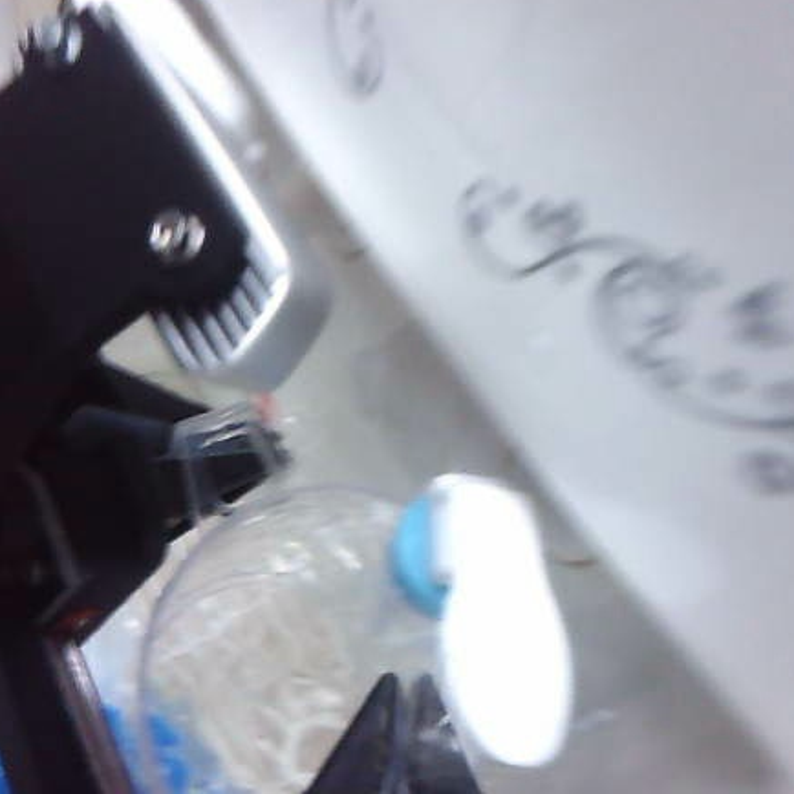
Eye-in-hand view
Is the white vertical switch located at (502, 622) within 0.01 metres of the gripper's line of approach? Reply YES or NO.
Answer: NO
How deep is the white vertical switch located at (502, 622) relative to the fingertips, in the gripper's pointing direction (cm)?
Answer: Approx. 2.8 centimetres
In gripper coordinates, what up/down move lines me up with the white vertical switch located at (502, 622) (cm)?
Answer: 2.4 centimetres down
